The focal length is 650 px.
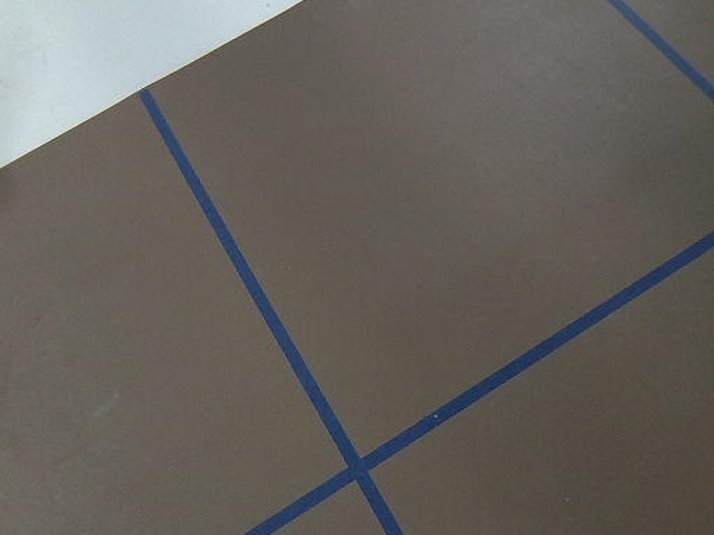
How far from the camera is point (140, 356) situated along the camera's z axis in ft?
1.712

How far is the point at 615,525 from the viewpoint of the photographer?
42.3 centimetres

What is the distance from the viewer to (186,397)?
1.651ft

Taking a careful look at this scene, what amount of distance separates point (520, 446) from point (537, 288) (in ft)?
0.393

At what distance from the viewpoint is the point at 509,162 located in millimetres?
535

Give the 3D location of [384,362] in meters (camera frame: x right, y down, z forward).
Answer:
(0.021, 0.072, 0.489)

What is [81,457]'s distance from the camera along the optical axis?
499mm

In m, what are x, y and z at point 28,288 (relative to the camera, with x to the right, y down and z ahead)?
(-0.276, 0.018, 0.560)

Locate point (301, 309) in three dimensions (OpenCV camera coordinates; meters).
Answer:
(-0.044, 0.033, 0.516)

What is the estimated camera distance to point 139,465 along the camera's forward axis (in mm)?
489

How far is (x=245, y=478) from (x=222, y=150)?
0.282 m

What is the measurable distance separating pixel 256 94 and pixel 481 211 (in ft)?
0.772

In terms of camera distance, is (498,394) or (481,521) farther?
(498,394)

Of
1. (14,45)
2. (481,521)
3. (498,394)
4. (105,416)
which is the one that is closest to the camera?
(481,521)

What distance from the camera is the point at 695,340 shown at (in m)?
0.459

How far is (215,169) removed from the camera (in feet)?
1.889

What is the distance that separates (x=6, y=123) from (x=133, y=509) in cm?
47.2

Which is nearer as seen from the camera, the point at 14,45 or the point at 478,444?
the point at 478,444

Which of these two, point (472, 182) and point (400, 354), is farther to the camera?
point (472, 182)

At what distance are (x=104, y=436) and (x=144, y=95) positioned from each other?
31.1 centimetres

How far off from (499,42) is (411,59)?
0.262 feet

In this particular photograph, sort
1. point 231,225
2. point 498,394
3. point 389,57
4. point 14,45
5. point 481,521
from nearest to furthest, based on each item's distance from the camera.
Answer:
point 481,521, point 498,394, point 231,225, point 389,57, point 14,45

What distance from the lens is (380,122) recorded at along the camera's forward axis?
0.568 m
